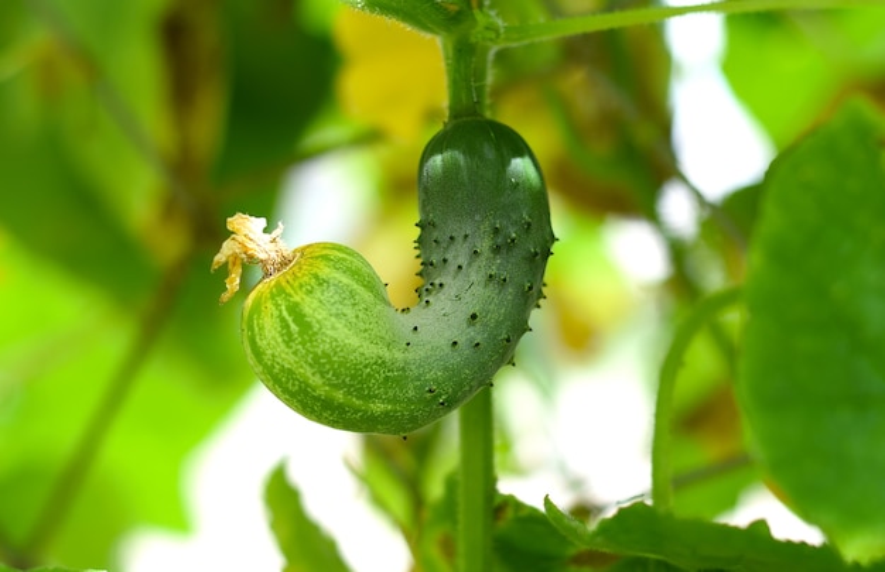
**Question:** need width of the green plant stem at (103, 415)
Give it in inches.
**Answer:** 0.3in.

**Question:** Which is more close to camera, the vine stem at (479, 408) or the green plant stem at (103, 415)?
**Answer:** The vine stem.

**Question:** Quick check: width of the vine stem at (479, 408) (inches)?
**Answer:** 0.3in.

